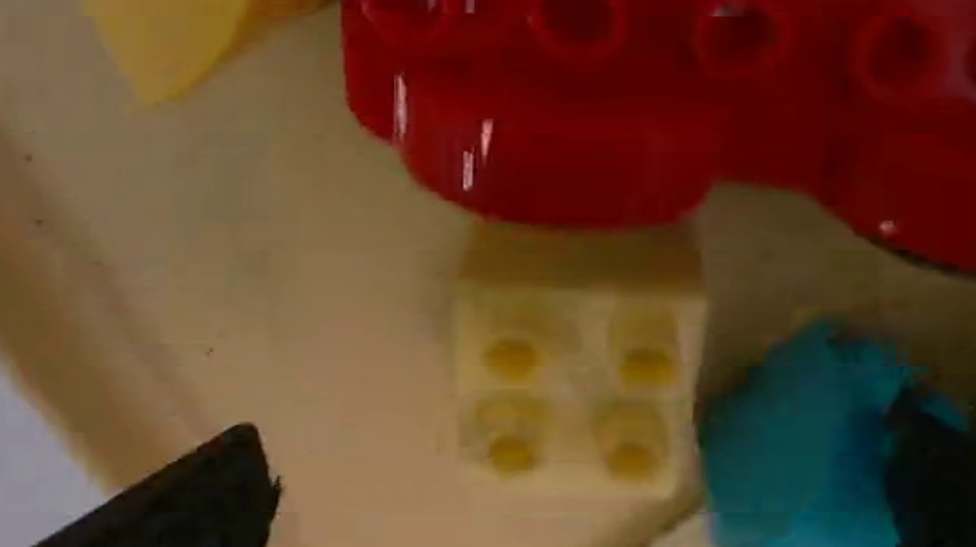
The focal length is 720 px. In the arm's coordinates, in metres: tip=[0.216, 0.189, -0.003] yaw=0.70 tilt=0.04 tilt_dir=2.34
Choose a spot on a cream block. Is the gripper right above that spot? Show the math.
Cream block: pixel (577, 383)
Spot straight below the gripper: (579, 439)
Offset right in the image ≈ 0.000 m
Offset up in the image ≈ 0.009 m
Image right, in the arm's axes = (cos(yaw), sin(yaw)) = (cos(0.70), sin(0.70)) = (0.765, 0.644)
Image up, in the arm's axes = (-sin(yaw), cos(yaw)) = (-0.644, 0.765)
Move = offset right × image right + offset up × image up = 0.000 × (0.765, 0.644) + 0.009 × (-0.644, 0.765) = (-0.006, 0.007) m
New position = tip + move = (0.216, 0.189) + (-0.006, 0.007) = (0.210, 0.196) m
Distance to move = √((-0.006)² + 0.007²) = 0.009 m
Lined up (within 0.02 m)? 0.009 < 0.02, so yes
